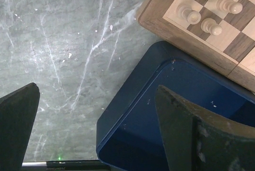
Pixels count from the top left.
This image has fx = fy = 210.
How far forward, along the gripper's axis, is the navy tray at (189, 81) from the tips of the jaws? No need to be exact.
=> 89 mm along the approach axis.
is the gripper right of the navy tray at (189, 81)
=> No.
